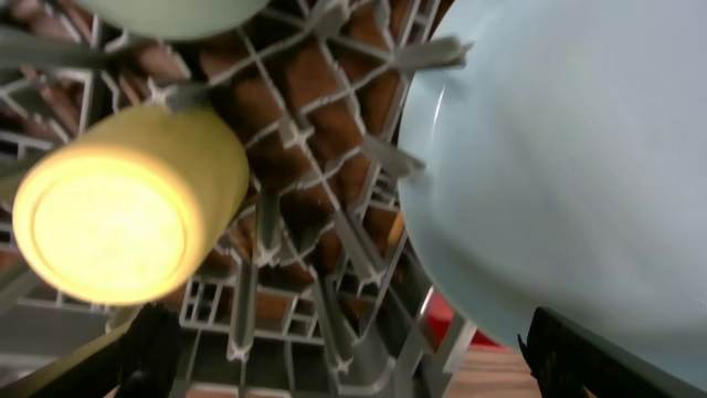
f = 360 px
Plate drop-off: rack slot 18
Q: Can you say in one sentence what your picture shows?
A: A grey plastic dish rack holds an upside-down yellow cup and a large pale blue plate, seen from close above.
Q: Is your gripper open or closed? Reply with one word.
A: Open
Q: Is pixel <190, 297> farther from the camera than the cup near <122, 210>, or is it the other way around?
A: Pixel <190, 297>.
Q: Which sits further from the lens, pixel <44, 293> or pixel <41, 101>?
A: Pixel <44, 293>.
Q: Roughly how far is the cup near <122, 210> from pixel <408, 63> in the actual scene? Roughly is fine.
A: 15 cm.
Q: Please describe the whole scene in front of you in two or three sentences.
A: A grey plastic dish rack with upright prongs sits over a brown surface. A yellow cup rests upside down on the left, a large pale blue plate leans on the right, and part of a pale green rounded item shows at the top. Dark gripper fingertips reach in from the bottom corners.
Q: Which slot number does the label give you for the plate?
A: Slot 18
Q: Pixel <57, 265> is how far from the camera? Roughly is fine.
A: 11 cm.
